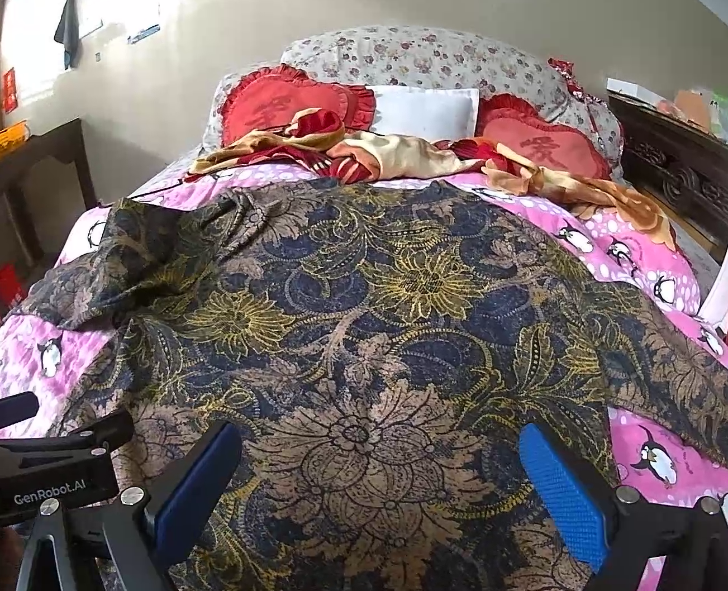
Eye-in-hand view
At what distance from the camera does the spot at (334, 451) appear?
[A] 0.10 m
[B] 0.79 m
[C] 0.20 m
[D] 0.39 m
C
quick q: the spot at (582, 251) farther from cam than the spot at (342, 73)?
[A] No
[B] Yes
A
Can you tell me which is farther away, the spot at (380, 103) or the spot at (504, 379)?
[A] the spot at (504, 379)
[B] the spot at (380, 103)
B
